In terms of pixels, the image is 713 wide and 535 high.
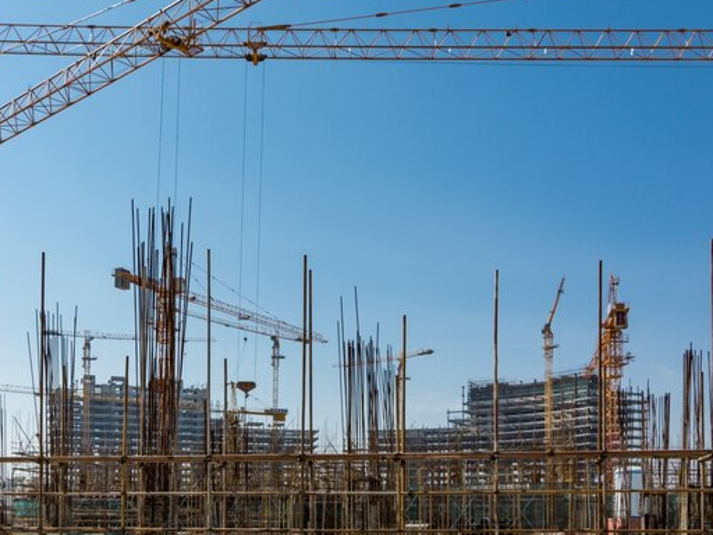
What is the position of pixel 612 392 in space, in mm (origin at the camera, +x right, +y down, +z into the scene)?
(10476, 5130, 48868)

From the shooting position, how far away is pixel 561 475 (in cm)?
2278

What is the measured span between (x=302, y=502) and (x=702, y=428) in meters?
6.55

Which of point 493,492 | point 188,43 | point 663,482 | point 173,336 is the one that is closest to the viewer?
point 493,492

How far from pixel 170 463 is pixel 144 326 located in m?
2.67

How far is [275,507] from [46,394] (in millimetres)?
7091

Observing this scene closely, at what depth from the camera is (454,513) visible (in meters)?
28.3

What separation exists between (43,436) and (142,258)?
2794 millimetres

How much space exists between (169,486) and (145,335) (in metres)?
2.04

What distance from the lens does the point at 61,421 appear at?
49.3 ft

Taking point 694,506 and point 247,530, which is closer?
point 247,530

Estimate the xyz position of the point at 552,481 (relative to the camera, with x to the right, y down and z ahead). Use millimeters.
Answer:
(3052, 3356, 18565)

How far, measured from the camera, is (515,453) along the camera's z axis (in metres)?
11.0

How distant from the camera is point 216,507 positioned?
1916 cm

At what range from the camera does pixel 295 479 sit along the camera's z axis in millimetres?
21474

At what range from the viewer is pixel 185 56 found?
1509 inches

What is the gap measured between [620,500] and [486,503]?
18.4ft

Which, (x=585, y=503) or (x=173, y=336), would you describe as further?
(x=585, y=503)

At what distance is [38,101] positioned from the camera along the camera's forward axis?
4192cm

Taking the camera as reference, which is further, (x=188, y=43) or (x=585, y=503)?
(x=188, y=43)

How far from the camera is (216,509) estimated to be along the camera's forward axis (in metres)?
19.2

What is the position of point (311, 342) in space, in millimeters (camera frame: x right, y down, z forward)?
(-517, 842, 13079)

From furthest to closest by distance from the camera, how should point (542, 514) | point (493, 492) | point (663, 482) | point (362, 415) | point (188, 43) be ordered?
point (188, 43), point (542, 514), point (362, 415), point (663, 482), point (493, 492)
